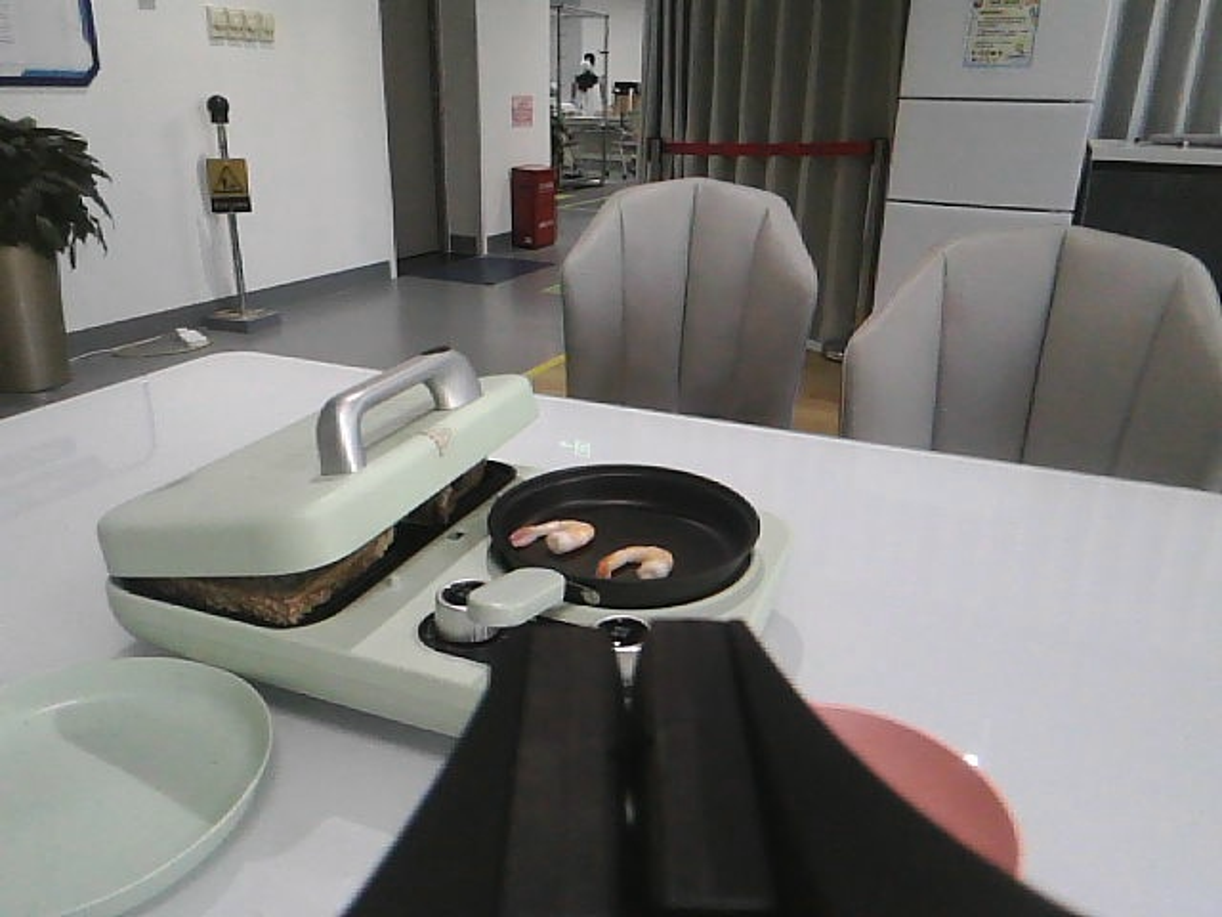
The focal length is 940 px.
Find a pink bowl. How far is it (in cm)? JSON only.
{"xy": [927, 772], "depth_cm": 41.6}
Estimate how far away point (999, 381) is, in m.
1.29
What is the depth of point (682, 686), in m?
0.10
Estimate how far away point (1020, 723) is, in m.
0.52
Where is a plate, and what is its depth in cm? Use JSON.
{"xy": [134, 759], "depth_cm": 46.7}
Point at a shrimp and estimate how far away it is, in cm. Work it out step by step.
Pixel: (655, 562)
Endpoints: (598, 562), (673, 562)
Size in pixels = 673 - 598 = 75 px
True size ≈ 4.3 cm
Distance = focal length · true size / size in pixels = 940 · 4.3 / 75 = 53.9 cm
